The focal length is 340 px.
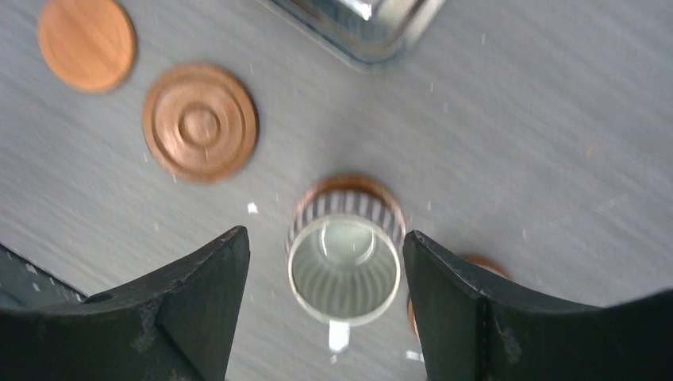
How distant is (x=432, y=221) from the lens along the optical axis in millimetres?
329

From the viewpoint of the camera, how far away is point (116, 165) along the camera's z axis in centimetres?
33.9

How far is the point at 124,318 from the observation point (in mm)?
61

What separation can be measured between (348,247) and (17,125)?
1.149 ft

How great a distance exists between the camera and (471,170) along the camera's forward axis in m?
0.316

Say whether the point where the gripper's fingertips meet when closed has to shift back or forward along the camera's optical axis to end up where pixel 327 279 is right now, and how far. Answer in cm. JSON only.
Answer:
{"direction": "forward", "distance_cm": 17.1}

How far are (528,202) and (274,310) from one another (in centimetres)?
27.3

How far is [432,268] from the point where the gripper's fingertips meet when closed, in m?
0.054

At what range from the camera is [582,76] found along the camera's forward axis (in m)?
0.292

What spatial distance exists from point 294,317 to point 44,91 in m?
0.333

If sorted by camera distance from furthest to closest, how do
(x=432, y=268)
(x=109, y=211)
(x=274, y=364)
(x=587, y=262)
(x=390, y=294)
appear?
(x=274, y=364)
(x=109, y=211)
(x=587, y=262)
(x=390, y=294)
(x=432, y=268)

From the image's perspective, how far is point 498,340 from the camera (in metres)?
0.066

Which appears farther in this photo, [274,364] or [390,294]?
[274,364]

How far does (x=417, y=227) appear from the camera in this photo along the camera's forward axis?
33.1cm

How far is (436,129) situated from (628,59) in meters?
0.167

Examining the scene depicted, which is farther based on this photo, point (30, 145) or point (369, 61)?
point (30, 145)

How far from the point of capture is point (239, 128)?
0.313 metres

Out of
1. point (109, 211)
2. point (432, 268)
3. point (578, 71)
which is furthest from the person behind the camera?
point (109, 211)

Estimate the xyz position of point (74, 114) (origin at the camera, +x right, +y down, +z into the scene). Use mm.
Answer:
(-252, -78, 331)

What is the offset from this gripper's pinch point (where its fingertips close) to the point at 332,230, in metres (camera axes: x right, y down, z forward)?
(0.003, 0.017, 0.189)

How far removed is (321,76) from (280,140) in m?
0.069

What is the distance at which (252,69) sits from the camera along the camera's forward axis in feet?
1.019

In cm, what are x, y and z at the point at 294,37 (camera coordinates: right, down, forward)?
(-3.4, -13.9, 30.2)

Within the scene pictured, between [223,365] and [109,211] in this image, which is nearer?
[223,365]

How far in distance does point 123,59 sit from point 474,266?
344mm

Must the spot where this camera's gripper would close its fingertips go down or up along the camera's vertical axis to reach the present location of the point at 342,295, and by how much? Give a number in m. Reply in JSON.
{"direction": "down", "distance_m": 0.070}

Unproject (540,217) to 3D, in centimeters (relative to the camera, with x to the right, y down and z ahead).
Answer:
(19.5, 2.2, 32.1)
